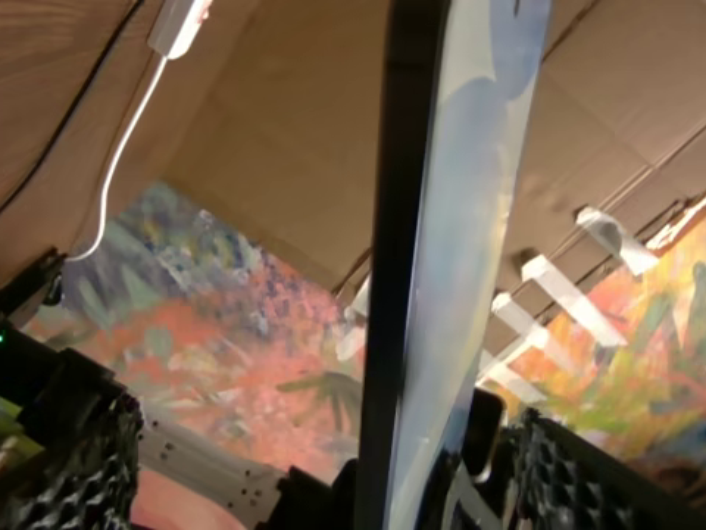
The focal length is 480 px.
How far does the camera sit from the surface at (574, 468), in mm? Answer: 81 millimetres.
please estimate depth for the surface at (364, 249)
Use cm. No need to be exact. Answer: 102 centimetres.
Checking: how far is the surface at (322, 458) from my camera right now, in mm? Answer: 1381 millimetres.
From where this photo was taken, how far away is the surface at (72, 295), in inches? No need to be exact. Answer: 44 inches.
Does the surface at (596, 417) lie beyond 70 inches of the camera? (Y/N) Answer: N.
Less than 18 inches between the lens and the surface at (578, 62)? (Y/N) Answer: N.
